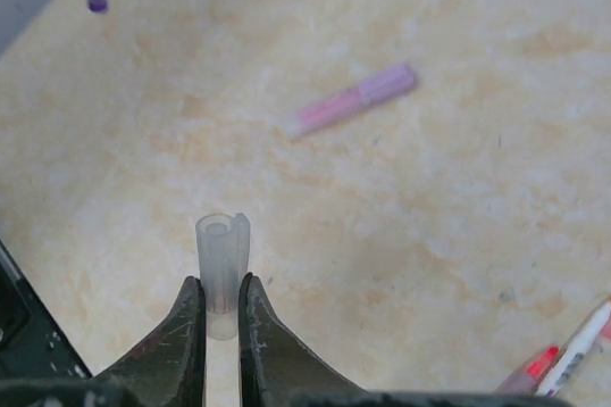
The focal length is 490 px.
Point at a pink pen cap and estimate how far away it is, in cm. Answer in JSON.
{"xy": [392, 82], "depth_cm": 40.3}
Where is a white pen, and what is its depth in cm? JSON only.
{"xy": [583, 340], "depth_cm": 29.7}
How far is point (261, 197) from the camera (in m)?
0.428
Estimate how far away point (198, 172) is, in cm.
46.4
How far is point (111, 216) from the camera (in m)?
0.485
